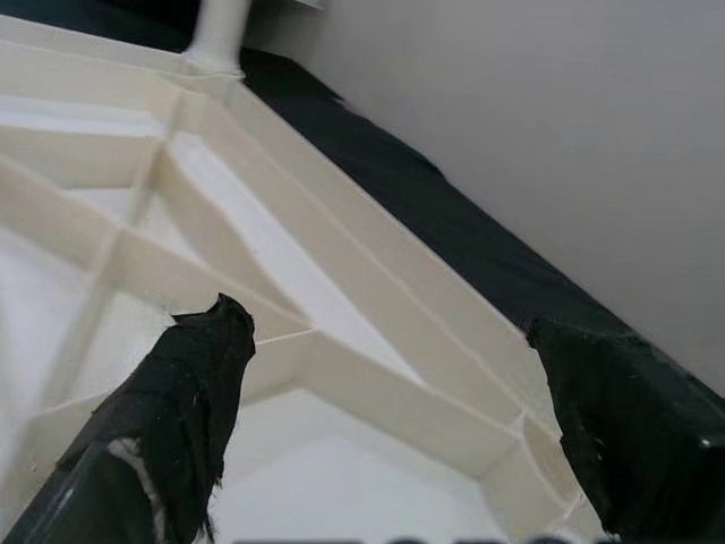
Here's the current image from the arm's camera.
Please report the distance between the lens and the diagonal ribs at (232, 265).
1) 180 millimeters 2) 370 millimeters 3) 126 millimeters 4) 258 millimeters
4) 258 millimeters
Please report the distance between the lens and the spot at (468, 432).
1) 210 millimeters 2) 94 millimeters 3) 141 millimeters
1) 210 millimeters
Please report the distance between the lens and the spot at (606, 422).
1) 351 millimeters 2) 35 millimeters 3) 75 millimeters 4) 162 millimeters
3) 75 millimeters
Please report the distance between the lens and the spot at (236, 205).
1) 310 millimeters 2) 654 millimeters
1) 310 millimeters
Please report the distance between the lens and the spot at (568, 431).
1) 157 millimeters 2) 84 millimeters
2) 84 millimeters
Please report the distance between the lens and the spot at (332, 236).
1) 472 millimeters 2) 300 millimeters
2) 300 millimeters
